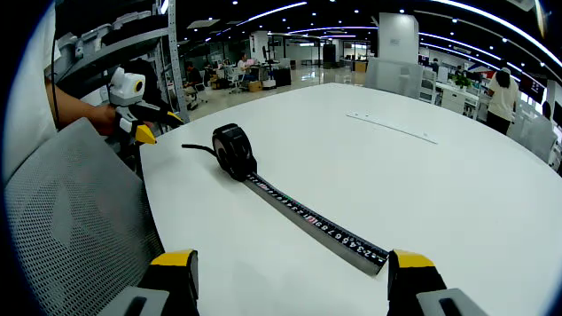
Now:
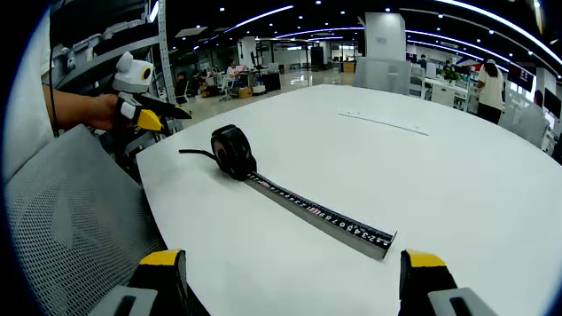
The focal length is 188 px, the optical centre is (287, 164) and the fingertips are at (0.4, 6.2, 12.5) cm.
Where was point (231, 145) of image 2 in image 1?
[232, 145]
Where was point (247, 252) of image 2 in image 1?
[241, 257]
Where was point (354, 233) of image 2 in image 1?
[349, 247]
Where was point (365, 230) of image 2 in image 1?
[361, 244]
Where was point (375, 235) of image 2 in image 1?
[370, 250]
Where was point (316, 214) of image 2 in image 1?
[313, 223]
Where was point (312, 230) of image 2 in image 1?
[308, 239]
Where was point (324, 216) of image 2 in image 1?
[321, 225]
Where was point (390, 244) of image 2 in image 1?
[385, 261]
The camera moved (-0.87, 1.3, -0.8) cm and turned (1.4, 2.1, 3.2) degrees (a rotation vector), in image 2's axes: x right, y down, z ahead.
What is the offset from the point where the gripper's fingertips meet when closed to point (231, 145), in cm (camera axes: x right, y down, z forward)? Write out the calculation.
Match in image 1: (232, 145)
Lens distortion: small
Corrected for the turn = (232, 145) rotated by (-1.4, -2.1, -3.2) degrees = (224, 153)
Parallax in y = 153 - 145 = 8 px, too small to triangulate
Depth: about 29.4 cm
Right of the camera: about -9.0 cm
Down from the camera: about -3.2 cm
Offset = (right, down, depth) - fingertips = (-9.0, -3.2, 29.4) - (0.4, 6.2, 12.5) = (-9.4, -9.4, 16.9) cm
Between the fingers? no
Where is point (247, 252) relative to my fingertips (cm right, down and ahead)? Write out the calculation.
Match in image 1: (241, 257)
Lens distortion: too large to triangulate
Depth: about 19.8 cm
Right of the camera: about -4.6 cm
Down from the camera: about 10.2 cm
Offset = (right, down, depth) - fingertips = (-4.6, 10.2, 19.8) - (0.4, 6.2, 12.5) = (-5.0, 4.0, 7.3) cm
Between the fingers? no
